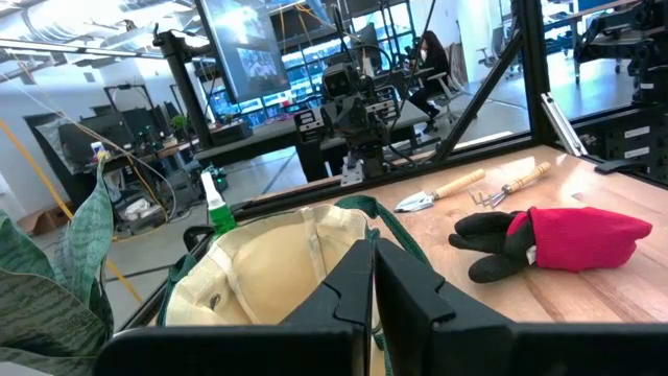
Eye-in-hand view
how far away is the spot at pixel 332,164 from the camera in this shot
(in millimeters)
1147mm
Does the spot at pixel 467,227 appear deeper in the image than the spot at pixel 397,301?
yep
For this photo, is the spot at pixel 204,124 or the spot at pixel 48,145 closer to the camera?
the spot at pixel 204,124
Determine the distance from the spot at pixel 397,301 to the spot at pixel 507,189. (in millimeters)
526mm
